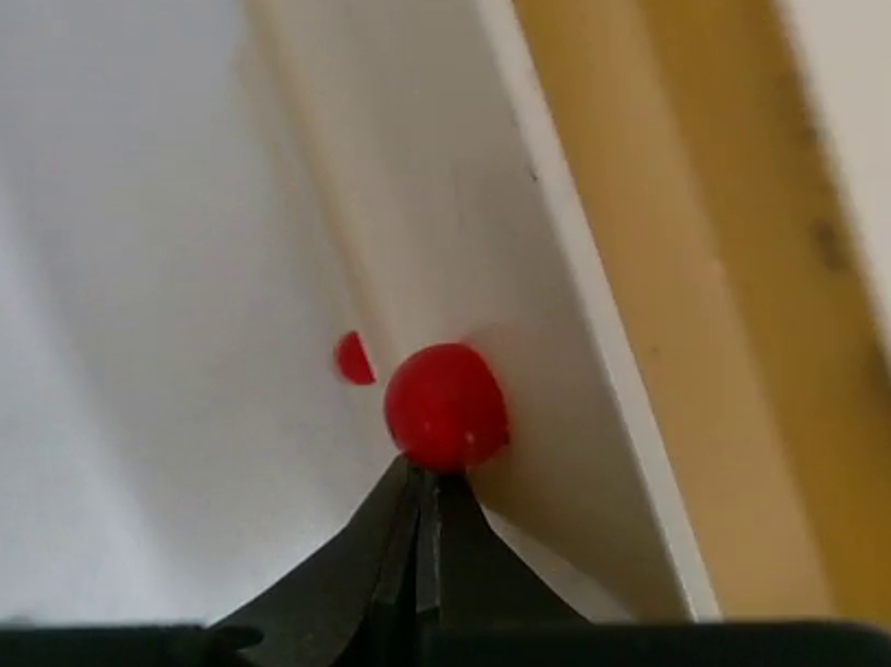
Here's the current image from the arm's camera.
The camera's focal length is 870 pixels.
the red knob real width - 0.018 meters
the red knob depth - 0.122 meters
